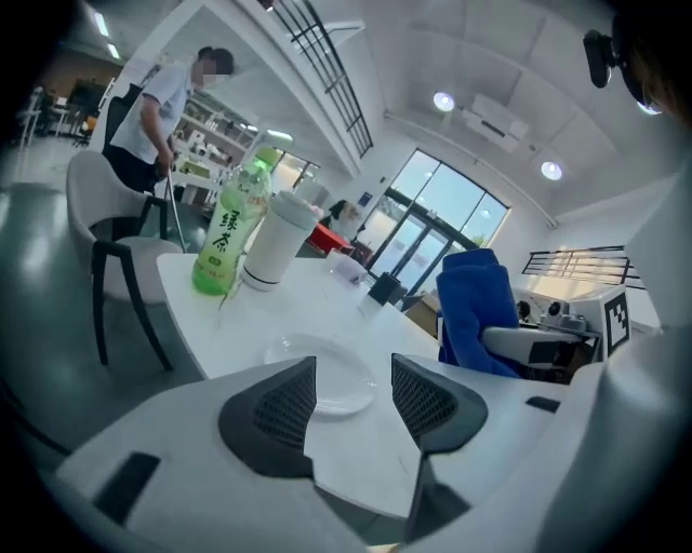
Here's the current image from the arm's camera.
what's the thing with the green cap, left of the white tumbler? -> a bottle of green tea
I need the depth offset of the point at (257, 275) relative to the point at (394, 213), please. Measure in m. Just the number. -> -4.49
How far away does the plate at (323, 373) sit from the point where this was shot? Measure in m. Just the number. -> 0.21
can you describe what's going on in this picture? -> a gripper with two dark jaws is reaching over a white table that has a plate, a drink bottle and a tumbler on it. a person in a light short-sleeved shirt stands near a chair on the left, and there's something bright blue on the right. big glass doors and windows are in the background.
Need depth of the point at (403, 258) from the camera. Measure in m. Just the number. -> 4.82
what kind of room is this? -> it looks like a bright, open indoor workspace or office with a high ceiling.
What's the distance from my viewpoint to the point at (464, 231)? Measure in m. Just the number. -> 4.22
